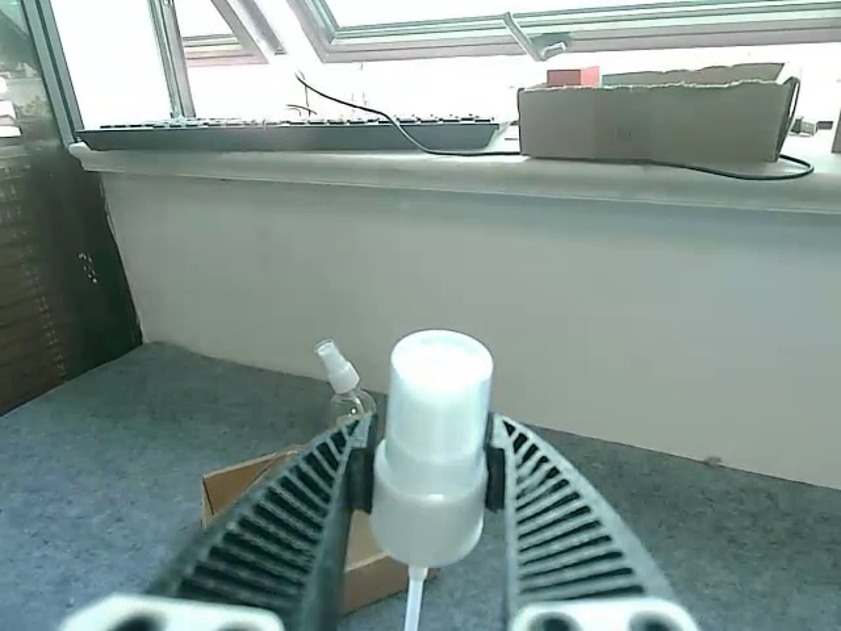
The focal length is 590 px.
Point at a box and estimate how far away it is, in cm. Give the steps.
Position in the image: (711, 115)
Opposite edges: (520, 120), (790, 111)
Apparent size = √((790 - 520)² + (120 - 111)²) = 270 px
True size ≈ 17.7 cm
Distance from the camera = focal length × true size / apparent size = 590 × 17.7 / 270 = 38.7 cm
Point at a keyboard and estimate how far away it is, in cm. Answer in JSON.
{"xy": [448, 132], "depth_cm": 48.6}
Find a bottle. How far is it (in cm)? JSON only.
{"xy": [351, 404], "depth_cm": 47.5}
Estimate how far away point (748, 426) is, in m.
0.501
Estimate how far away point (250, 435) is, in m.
0.612
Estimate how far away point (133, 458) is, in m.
0.589
